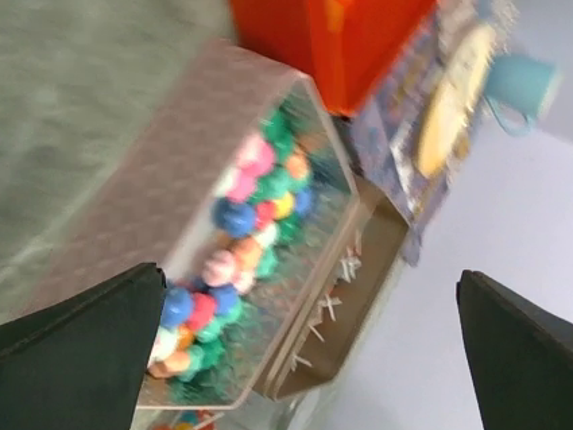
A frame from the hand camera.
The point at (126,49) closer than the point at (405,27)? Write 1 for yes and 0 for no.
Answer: 1
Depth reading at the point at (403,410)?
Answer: About 0.925 m
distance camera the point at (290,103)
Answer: About 0.288 m
